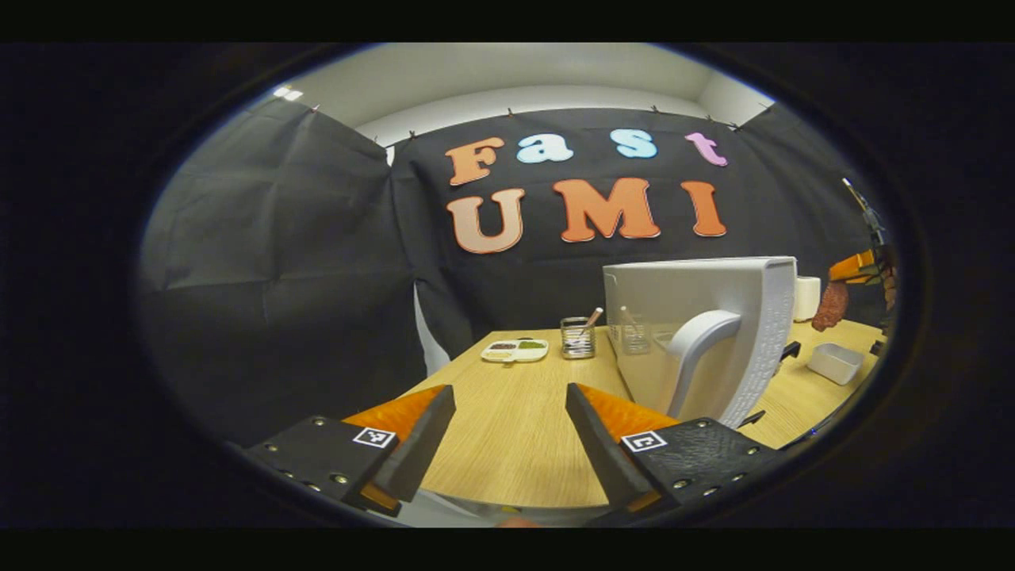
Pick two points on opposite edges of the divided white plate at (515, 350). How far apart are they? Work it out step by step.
Physical size ≈ 16.9 cm
Edges: (483, 350), (548, 350)
Apparent size = 548 − 483 = 65 px
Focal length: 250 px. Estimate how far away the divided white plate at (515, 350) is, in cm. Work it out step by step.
Depth = focal length × physical size / apparent size = 250 × 16.9 / 65 = 65.0 cm
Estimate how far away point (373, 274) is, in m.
0.916
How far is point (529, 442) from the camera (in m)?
0.262
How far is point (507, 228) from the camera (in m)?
0.972
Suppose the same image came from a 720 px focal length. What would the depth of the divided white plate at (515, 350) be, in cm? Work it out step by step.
Depth = focal length × physical size / apparent size = 720 × 16.9 / 65 = 187.2 cm
